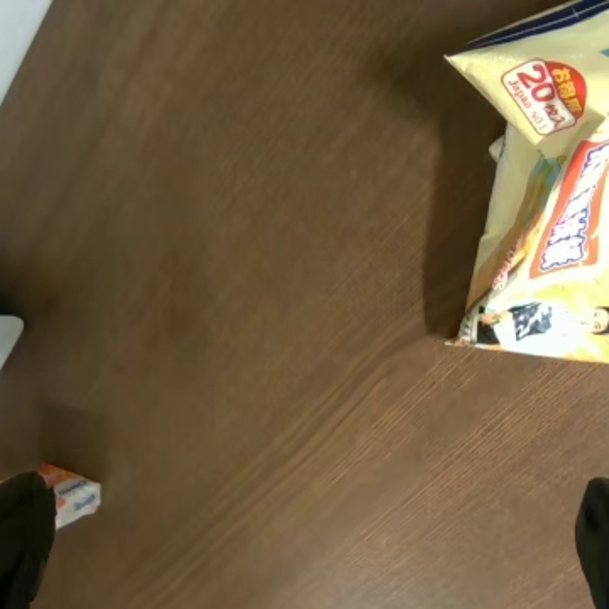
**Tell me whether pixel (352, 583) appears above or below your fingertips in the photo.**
below

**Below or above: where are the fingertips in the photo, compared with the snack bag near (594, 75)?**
below

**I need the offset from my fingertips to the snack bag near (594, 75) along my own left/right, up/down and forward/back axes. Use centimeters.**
right: 12.3 centimetres, up: 6.3 centimetres and forward: 19.0 centimetres

